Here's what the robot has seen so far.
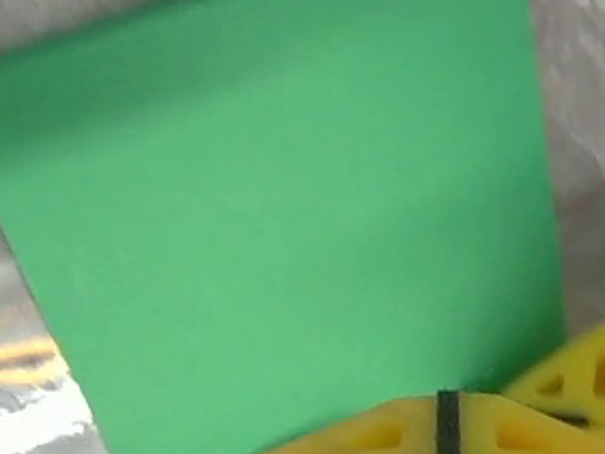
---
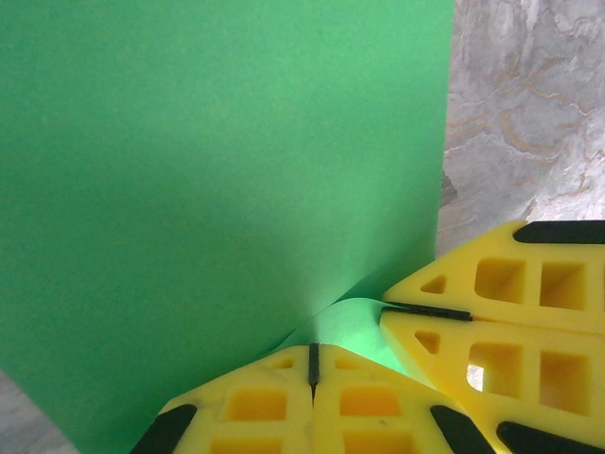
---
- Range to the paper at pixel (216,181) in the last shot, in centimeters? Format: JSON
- {"result_cm": 6.3}
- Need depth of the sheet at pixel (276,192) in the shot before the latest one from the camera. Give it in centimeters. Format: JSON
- {"result_cm": 14.5}
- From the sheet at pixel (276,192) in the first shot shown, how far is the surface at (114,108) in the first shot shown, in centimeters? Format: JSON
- {"result_cm": 3.1}
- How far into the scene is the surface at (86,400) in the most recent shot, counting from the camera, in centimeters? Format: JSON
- {"result_cm": 6.3}
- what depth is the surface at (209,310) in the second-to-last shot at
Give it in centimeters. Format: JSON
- {"result_cm": 14.8}
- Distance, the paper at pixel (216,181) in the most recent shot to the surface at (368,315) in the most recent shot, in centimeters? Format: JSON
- {"result_cm": 5.8}
